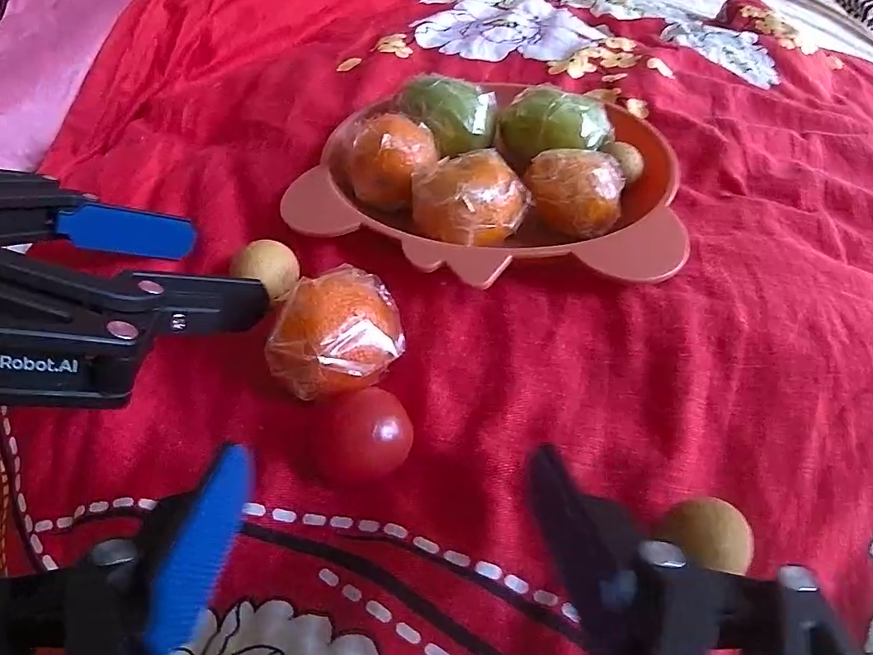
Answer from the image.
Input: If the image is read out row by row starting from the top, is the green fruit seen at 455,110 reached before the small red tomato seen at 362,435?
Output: yes
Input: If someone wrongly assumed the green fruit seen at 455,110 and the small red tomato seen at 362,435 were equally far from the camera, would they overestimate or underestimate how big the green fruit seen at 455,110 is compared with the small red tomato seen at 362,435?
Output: underestimate
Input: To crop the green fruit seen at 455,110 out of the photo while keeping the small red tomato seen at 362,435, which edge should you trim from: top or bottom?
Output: top
